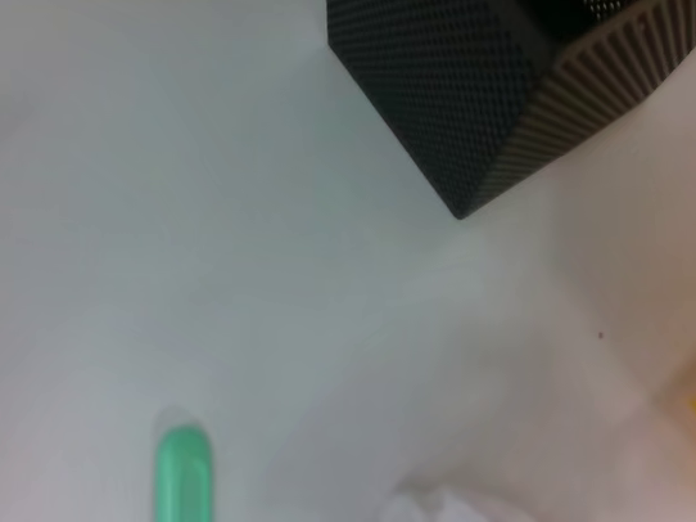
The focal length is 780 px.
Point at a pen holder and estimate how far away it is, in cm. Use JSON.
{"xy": [507, 34], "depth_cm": 13.4}
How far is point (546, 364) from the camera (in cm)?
21.5
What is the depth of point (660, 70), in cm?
20.1
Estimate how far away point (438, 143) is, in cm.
20.2
